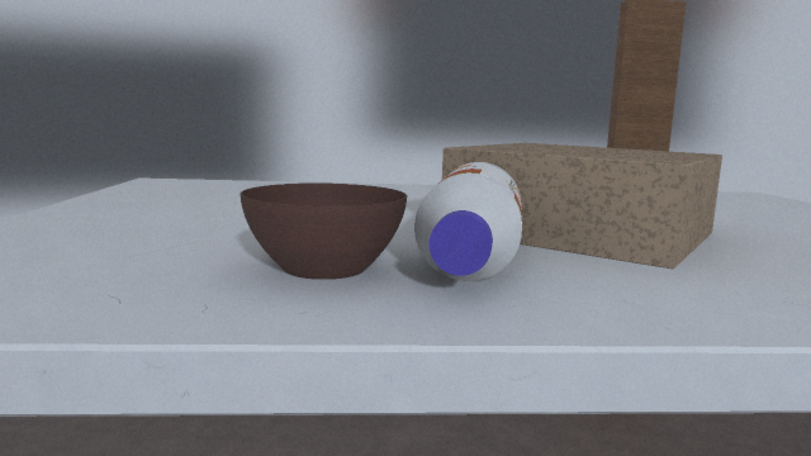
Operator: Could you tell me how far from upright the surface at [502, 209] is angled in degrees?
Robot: 31
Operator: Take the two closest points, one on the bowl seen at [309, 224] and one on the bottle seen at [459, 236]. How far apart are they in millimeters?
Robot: 7
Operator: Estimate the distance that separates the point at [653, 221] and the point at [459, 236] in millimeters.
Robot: 158
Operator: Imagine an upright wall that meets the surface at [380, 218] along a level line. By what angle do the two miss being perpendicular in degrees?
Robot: 77
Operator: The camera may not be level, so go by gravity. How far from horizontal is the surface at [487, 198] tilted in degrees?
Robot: 41
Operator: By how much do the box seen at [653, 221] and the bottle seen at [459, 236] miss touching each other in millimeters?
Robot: 10
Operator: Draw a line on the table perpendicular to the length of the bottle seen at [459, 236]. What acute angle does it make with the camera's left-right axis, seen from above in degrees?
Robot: 10
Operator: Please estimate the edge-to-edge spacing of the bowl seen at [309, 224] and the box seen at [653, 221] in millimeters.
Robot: 94
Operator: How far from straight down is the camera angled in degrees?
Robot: 79
